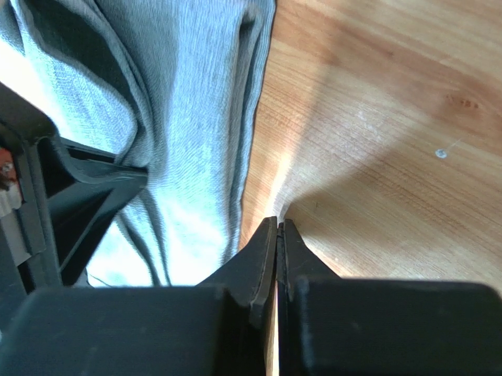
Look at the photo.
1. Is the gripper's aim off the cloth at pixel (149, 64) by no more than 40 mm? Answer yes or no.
No.
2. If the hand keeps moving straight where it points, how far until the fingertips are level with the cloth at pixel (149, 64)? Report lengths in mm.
55 mm.
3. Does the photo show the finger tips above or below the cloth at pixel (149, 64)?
Below.
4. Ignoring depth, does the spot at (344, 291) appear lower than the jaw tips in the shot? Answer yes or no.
Yes.
